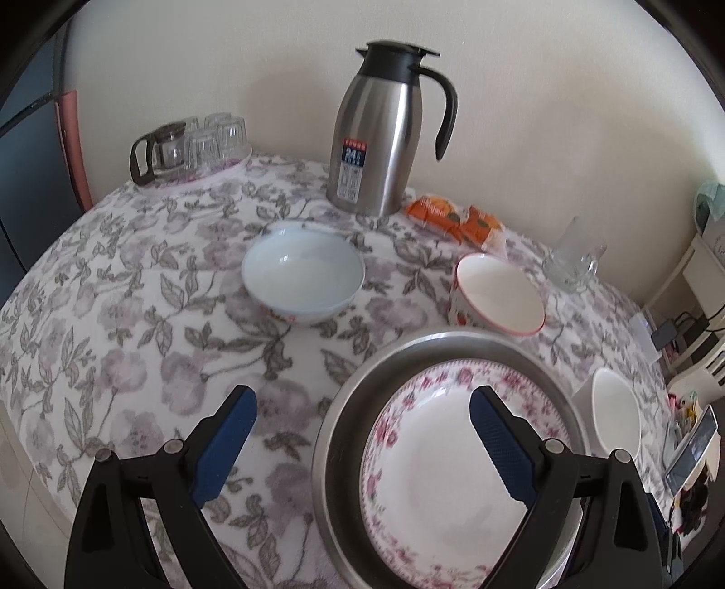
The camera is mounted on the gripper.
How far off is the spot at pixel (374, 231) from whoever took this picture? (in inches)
14.8

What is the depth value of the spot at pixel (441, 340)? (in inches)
8.3

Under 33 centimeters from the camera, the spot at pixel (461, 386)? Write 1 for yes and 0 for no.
1

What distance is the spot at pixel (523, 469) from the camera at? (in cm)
6.3

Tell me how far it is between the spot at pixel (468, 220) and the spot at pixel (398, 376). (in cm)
30.2

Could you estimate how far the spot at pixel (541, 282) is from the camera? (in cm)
38.8

